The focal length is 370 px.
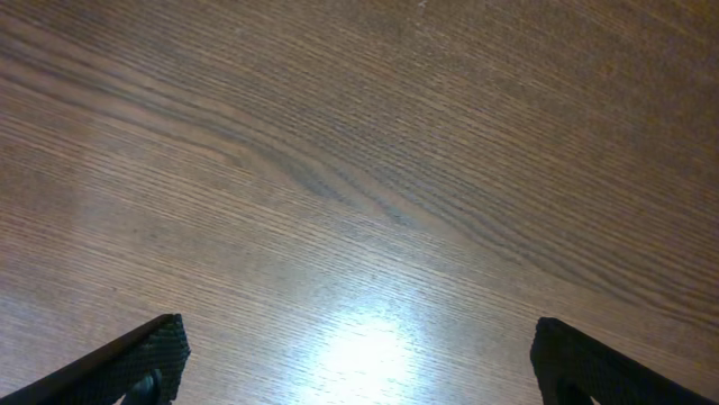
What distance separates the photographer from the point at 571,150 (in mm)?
205

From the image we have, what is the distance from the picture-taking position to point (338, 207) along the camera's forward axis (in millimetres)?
204

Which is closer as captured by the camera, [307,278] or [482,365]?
[307,278]

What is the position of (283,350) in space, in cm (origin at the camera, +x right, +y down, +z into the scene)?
(-4.5, 9.2, 22.4)

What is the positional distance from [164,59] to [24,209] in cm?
11.2

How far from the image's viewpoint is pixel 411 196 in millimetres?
205

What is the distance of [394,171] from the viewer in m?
0.20

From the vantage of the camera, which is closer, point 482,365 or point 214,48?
point 214,48

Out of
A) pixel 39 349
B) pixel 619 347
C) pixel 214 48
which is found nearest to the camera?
pixel 214 48

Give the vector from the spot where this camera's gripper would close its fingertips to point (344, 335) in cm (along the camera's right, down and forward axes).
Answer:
(-0.7, 4.8, 13.0)

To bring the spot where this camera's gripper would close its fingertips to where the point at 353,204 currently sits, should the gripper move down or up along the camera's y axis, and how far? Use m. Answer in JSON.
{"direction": "up", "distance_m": 0.033}

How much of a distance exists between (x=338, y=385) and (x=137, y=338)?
0.18 meters

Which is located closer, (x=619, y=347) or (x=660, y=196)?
(x=660, y=196)

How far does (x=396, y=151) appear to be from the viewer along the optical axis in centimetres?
19.8

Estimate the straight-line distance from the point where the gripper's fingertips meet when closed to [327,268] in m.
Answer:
0.12

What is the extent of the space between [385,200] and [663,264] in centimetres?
18.4

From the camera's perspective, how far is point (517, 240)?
21.7 centimetres

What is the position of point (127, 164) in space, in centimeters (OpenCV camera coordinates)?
(-12.0, -1.9, 19.0)

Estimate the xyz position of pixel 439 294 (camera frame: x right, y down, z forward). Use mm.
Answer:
(51, 57, 222)

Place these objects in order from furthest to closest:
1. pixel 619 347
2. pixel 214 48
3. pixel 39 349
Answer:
pixel 619 347 → pixel 39 349 → pixel 214 48

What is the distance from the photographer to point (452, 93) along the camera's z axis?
0.633 feet

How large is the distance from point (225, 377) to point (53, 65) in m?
0.19

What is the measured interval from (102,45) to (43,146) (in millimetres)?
61

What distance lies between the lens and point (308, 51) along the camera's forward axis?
0.600 ft

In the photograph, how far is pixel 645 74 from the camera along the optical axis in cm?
19.7

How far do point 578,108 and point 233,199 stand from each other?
196mm

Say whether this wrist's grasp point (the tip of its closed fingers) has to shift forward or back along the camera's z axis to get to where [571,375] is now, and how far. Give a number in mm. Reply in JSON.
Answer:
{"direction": "back", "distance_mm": 17}
